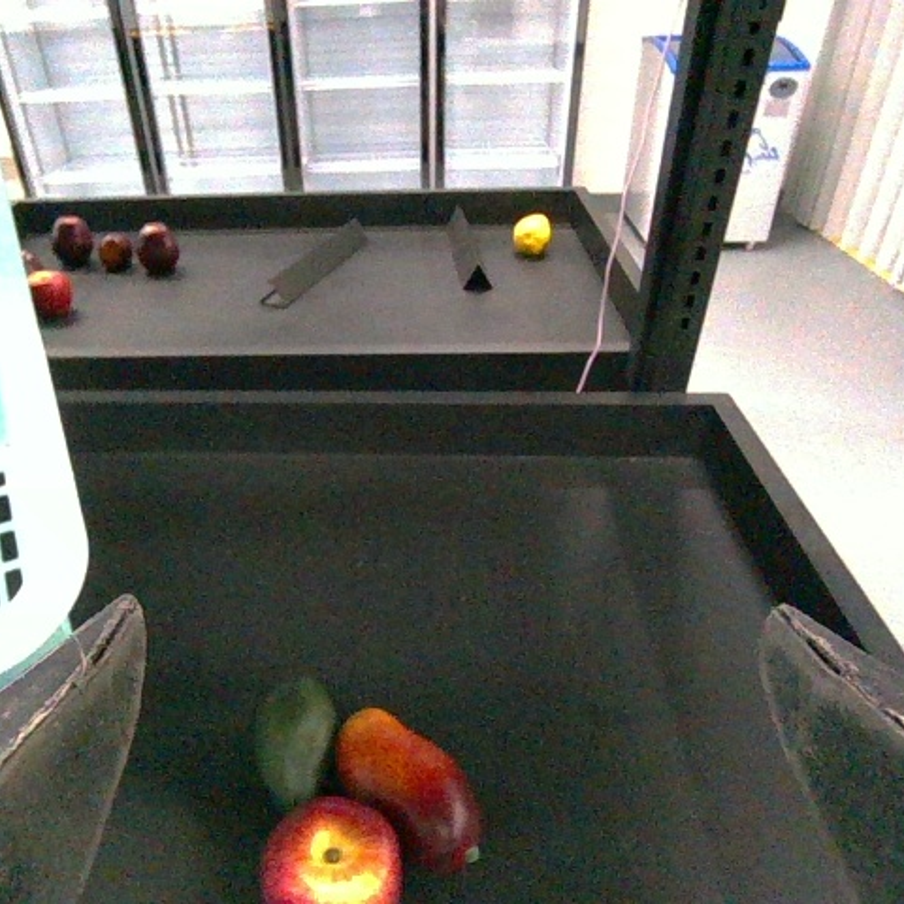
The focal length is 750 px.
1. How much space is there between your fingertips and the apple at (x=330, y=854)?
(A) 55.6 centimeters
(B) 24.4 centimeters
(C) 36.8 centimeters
C
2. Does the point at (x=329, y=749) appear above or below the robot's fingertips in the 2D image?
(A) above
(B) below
B
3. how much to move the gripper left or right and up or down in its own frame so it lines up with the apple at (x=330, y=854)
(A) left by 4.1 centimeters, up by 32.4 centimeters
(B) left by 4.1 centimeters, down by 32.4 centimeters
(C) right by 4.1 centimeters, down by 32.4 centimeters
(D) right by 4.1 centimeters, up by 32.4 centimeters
B
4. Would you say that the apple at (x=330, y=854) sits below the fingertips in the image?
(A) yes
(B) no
A
